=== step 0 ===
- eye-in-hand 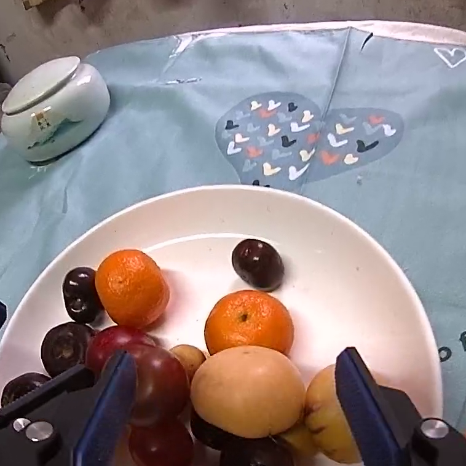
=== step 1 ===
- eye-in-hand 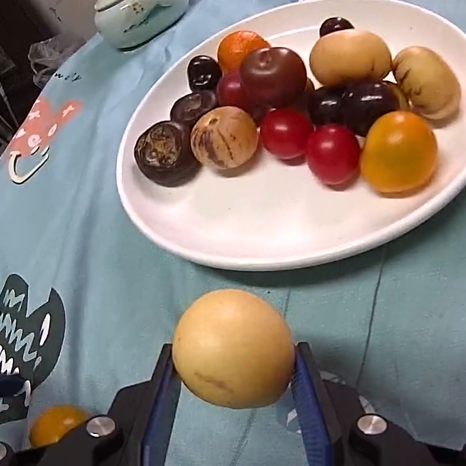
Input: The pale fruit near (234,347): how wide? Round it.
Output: 0.04 meters
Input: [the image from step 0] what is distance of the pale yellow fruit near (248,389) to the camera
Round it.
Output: 0.14 meters
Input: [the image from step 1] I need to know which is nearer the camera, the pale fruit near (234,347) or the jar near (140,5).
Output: The pale fruit
